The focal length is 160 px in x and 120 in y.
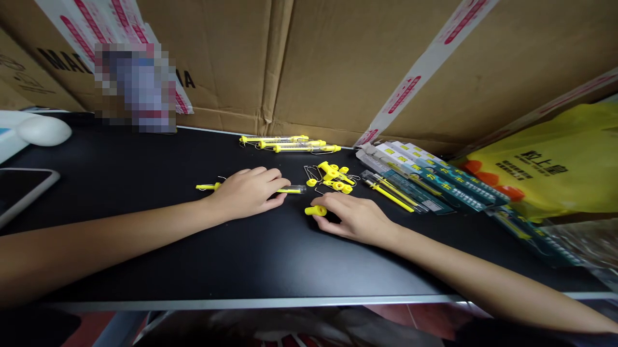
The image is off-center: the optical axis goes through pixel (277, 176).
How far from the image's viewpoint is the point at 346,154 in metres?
0.398

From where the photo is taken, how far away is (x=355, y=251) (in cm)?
23.9

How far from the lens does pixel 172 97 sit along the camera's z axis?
0.329 meters

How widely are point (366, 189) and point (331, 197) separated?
15.6 cm

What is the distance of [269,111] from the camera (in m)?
0.340

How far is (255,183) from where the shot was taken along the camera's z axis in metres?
0.219

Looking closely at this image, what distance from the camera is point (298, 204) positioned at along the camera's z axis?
26.3 cm

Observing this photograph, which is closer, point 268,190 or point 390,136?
point 268,190

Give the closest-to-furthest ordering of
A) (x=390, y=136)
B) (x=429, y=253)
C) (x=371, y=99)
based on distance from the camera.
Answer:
(x=429, y=253), (x=371, y=99), (x=390, y=136)

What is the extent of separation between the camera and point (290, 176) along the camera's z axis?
0.316 metres

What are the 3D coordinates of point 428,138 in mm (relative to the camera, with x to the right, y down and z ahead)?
(385, -130, 402)

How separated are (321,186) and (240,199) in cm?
16.9

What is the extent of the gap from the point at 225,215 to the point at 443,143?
58.1cm

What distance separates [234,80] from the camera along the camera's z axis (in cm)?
28.2

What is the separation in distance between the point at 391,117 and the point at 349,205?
11.92 inches

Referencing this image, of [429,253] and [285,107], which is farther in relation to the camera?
[285,107]

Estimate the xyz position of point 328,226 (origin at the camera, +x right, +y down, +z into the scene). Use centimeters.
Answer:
(7.3, 9.4, 22.7)

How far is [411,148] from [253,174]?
0.374m

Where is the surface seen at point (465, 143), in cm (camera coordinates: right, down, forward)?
(50.3, -12.0, 42.4)

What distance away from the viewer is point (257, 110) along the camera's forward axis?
1.110 ft

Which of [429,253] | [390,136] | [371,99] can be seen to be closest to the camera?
[429,253]

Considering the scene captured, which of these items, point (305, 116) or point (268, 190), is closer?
point (268, 190)

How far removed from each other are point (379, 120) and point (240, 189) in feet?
1.201
